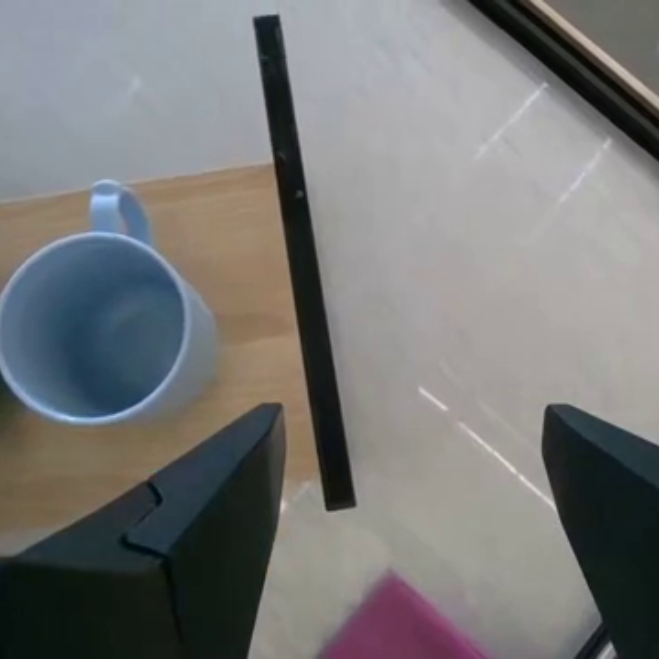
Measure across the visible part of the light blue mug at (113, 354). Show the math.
Actual size ≈ 9.3 cm
Endpoints: (44, 248), (153, 415)
Size in the image = √((153 − 44)² + (415 − 248)²) = 199 px
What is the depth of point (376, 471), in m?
0.40
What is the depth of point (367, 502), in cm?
39.9
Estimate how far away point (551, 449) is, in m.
0.10
